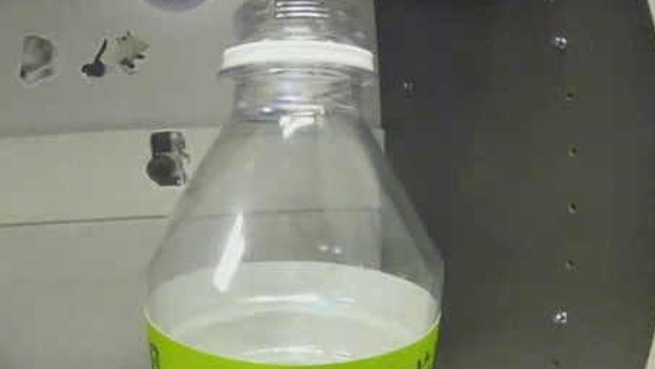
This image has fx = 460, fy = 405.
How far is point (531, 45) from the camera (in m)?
0.22
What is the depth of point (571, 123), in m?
0.20
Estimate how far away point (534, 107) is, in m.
0.22
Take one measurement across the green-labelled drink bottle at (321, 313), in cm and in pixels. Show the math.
Real size ≈ 6.0 cm
Edges: (146, 305), (440, 320)
Apparent size = √((440 − 146)² + (320 − 305)²) = 294 px
